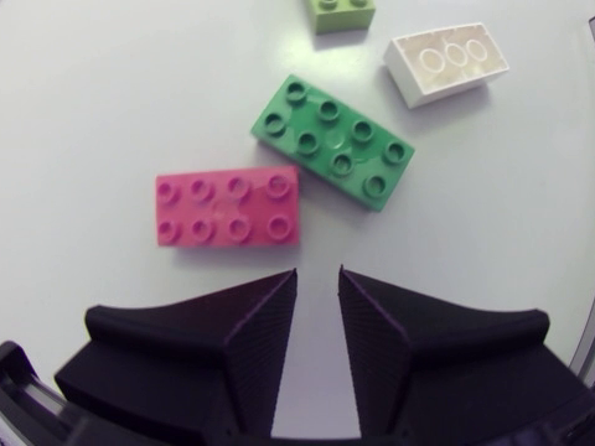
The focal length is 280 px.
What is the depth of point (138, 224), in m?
0.13
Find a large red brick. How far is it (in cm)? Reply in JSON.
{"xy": [227, 207], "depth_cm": 10.8}
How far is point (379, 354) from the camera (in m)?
0.07
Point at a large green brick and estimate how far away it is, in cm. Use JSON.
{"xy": [334, 140], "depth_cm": 11.2}
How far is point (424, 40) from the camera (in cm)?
11.3
